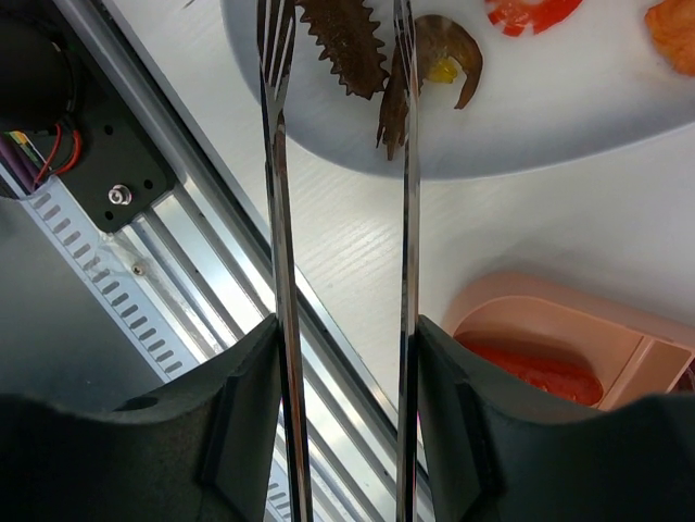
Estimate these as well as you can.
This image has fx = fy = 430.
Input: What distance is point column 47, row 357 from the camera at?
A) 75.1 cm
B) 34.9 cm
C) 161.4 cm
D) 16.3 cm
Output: B) 34.9 cm
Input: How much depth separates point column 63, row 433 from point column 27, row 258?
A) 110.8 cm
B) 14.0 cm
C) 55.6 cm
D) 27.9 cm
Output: D) 27.9 cm
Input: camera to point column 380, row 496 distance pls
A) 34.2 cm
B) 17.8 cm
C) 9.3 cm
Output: A) 34.2 cm
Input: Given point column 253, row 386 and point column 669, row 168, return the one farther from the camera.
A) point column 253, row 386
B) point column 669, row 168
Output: B) point column 669, row 168
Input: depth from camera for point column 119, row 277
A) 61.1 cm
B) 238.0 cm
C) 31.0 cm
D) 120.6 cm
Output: C) 31.0 cm
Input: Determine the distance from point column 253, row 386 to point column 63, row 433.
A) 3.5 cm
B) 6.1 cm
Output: B) 6.1 cm
